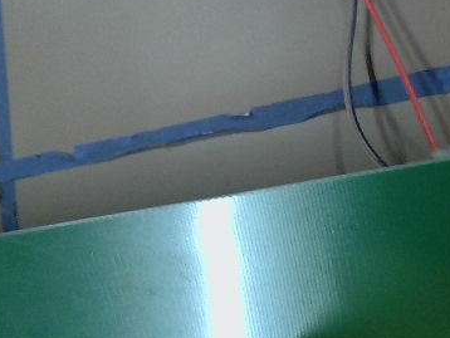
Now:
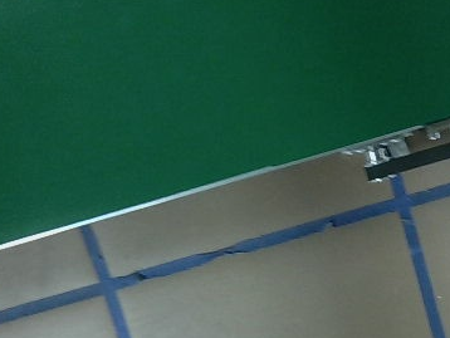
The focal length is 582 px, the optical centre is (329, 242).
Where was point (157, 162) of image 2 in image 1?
out of view
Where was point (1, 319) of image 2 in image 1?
out of view
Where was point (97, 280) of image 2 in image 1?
out of view
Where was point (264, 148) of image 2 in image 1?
out of view
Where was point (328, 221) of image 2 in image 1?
out of view
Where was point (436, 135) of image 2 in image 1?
out of view
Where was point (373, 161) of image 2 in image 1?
out of view
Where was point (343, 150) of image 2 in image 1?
out of view
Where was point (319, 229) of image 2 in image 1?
out of view
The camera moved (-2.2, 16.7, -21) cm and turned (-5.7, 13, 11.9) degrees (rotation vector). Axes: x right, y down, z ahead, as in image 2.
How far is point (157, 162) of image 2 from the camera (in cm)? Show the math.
Same point in image 1: out of view, so can't triangulate
Estimated depth: about 37.4 cm
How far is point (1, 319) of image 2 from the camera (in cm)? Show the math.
Same point in image 1: out of view, so can't triangulate
Estimated depth: about 45.4 cm
